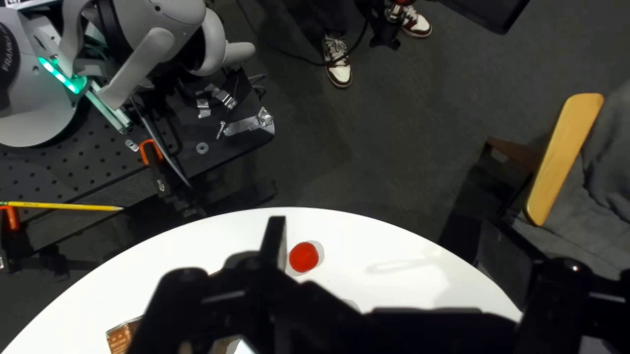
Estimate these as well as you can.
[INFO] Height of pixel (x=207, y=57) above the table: 9.9 cm
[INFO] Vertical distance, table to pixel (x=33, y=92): 8.9 cm
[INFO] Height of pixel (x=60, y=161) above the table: 0.0 cm
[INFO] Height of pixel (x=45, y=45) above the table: 9.3 cm
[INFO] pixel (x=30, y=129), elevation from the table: 5.2 cm
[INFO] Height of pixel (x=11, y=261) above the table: 3.6 cm
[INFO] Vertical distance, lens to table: 57.6 cm
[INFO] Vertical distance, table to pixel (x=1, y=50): 14.4 cm
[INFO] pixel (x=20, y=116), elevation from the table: 7.7 cm
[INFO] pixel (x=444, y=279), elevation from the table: 0.0 cm
